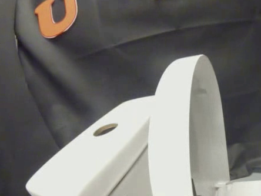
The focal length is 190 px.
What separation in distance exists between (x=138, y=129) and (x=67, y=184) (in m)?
0.156

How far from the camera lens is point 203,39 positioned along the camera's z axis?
0.772 meters

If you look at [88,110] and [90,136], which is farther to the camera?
[88,110]

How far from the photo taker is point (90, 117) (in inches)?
41.52

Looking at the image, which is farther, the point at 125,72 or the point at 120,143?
the point at 125,72

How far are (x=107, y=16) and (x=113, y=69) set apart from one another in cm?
31.4

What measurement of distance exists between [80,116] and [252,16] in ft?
3.439

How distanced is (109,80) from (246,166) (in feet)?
3.248

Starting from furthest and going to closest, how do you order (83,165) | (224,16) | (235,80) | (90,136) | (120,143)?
(235,80) > (224,16) > (90,136) > (120,143) > (83,165)

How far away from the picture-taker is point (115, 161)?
0.237 metres

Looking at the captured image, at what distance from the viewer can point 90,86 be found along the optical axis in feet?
3.306

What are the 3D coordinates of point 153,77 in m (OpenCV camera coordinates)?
(0.105, -0.111, 0.914)

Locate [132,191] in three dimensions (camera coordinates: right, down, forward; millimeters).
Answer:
(-6, 151, 245)

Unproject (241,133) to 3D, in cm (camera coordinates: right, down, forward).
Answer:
(60.8, 21.9, 89.6)

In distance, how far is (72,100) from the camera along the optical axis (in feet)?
3.460

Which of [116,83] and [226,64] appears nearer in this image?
[226,64]

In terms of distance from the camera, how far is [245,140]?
90.0cm

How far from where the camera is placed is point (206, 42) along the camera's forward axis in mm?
774

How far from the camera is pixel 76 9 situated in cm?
87.6

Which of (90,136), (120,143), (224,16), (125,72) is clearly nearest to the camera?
(120,143)

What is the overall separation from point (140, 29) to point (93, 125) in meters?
0.621

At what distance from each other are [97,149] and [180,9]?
75.8cm

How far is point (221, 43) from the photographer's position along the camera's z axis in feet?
2.471
